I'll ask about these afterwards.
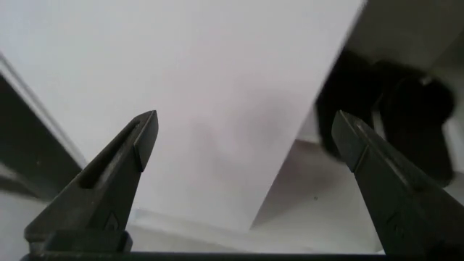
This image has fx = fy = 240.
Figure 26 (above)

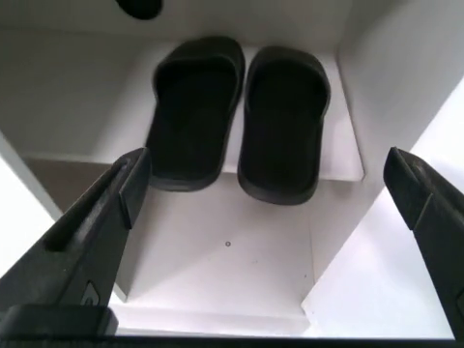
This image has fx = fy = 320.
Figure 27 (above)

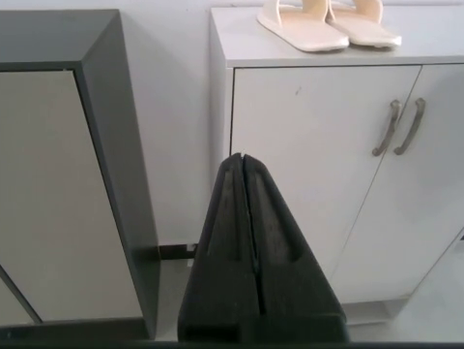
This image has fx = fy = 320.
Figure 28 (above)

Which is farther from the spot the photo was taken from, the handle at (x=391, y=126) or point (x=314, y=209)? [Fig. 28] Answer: That would be point (x=314, y=209).
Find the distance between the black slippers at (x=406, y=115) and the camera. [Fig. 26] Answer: Close to 13.1 inches.
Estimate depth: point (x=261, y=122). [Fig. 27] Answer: The depth is 12.0 inches.
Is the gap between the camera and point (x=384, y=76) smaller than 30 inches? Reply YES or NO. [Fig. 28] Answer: YES
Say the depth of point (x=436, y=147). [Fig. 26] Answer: 11.9 inches, roughly.
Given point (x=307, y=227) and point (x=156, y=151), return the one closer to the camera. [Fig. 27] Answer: Point (x=156, y=151) sits closer.
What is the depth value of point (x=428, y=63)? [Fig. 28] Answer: I'd say 18.1 inches.
